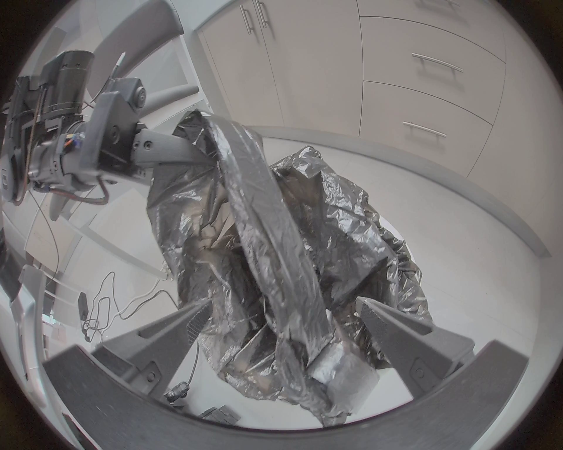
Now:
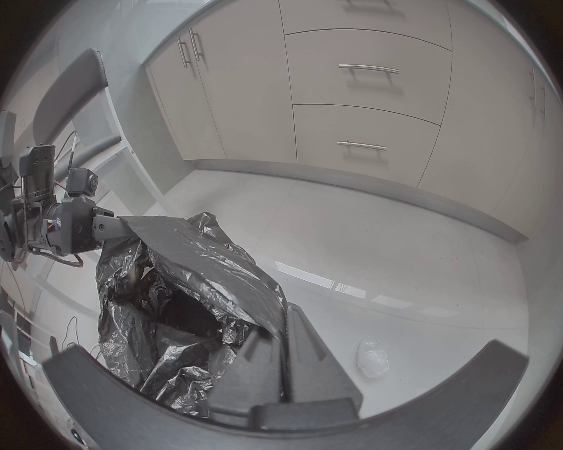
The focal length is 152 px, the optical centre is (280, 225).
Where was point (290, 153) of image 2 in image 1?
[354, 127]
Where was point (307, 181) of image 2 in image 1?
[364, 156]
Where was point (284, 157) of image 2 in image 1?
[347, 130]
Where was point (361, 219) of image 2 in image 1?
[415, 198]
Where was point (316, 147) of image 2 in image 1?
[381, 123]
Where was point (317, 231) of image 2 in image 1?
[375, 202]
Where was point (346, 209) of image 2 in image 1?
[401, 187]
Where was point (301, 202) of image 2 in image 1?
[359, 174]
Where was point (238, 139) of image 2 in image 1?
[301, 107]
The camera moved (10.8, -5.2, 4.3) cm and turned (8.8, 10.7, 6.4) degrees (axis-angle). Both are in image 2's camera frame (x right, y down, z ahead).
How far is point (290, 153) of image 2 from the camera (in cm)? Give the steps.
Same point in image 1: (354, 127)
Lens distortion: too large to triangulate
Depth by eye ≈ 55.1 cm
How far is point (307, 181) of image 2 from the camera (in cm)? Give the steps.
Same point in image 1: (364, 156)
Lens distortion: too large to triangulate
Depth by eye ≈ 67.9 cm
